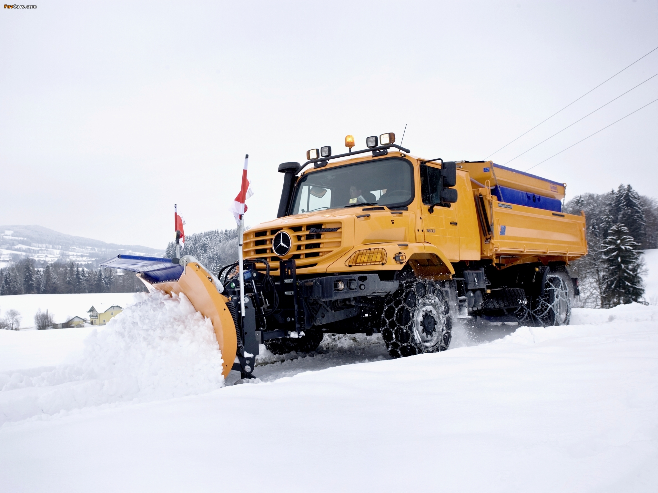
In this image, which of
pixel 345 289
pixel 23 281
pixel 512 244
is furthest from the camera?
pixel 23 281

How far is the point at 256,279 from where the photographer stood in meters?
5.62

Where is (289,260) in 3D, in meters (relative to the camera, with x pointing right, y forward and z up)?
(-0.45, 5.64, -0.15)

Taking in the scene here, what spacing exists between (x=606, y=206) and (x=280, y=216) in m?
53.3

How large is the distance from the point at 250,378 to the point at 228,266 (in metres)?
1.94

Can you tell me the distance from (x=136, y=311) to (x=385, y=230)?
9.70 ft

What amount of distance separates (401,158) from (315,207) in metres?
1.41

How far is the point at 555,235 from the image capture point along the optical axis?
9772mm

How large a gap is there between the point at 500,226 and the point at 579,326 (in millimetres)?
1912

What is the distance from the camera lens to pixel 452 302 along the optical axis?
7.03 metres

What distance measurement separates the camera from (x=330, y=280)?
532 cm

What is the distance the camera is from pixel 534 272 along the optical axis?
9608 millimetres

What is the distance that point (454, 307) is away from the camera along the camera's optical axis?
23.3 ft

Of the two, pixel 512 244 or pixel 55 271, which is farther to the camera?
pixel 55 271

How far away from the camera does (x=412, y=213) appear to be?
20.7 ft

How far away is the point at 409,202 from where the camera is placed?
20.9ft

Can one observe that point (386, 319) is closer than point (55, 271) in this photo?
Yes

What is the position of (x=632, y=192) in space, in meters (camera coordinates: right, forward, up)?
(30.90, 50.24, 5.53)

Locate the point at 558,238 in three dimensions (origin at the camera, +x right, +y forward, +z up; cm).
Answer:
(459, 988, 17)

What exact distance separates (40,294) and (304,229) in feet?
210

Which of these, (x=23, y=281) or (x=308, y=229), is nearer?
(x=308, y=229)

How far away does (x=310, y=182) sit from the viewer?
7.26 metres

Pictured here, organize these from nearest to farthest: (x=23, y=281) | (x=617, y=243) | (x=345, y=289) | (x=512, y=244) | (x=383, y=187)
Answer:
(x=345, y=289) < (x=383, y=187) < (x=512, y=244) < (x=617, y=243) < (x=23, y=281)
